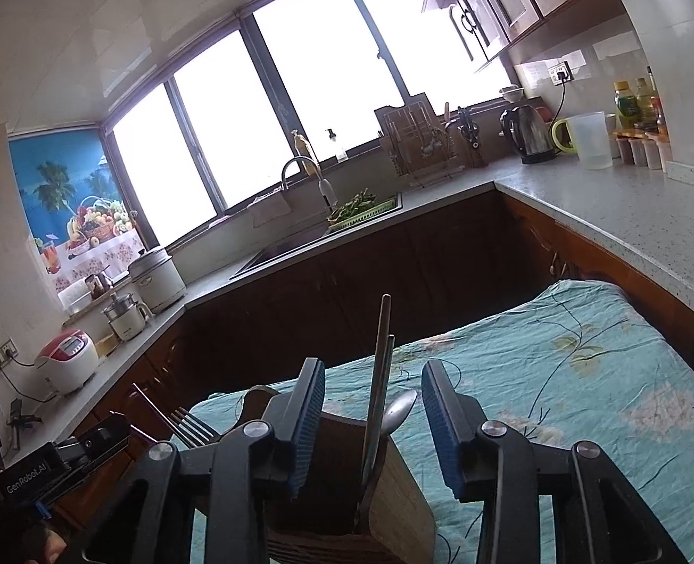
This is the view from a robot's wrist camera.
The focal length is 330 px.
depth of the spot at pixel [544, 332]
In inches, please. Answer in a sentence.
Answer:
The estimated depth of the spot at pixel [544, 332] from the camera is 13.6 inches.
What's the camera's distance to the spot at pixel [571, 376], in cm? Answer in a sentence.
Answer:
In camera coordinates, the spot at pixel [571, 376] has a depth of 26.8 centimetres.
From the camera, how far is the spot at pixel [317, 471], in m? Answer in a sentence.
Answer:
The depth of the spot at pixel [317, 471] is 0.185 metres.
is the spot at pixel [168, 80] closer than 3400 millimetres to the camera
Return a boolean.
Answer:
true
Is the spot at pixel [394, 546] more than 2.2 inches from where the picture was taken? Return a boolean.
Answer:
true
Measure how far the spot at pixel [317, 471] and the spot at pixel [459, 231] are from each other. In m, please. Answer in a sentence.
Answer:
The real-world distance between the spot at pixel [317, 471] and the spot at pixel [459, 231] is approximately 0.982 metres.
